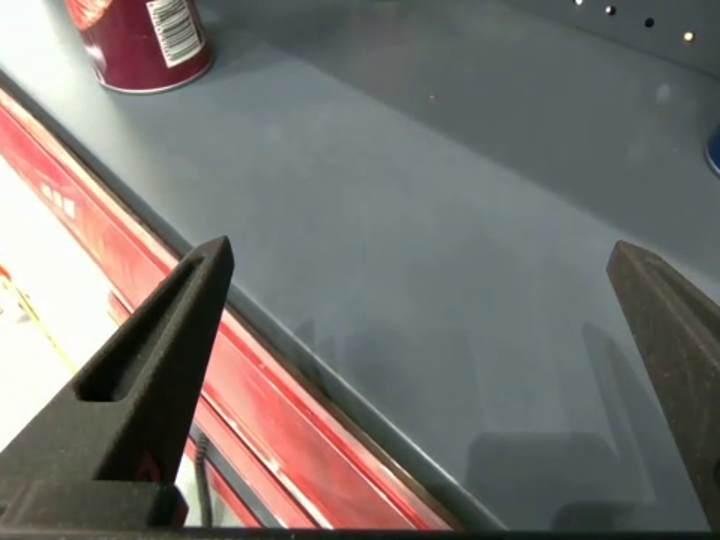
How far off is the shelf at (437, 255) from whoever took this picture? About 210 mm.
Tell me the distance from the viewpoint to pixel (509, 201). About 231 mm.
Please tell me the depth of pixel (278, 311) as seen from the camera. About 195 mm.
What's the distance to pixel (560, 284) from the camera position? About 198 mm.
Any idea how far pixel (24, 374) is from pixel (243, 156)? About 1271 mm.
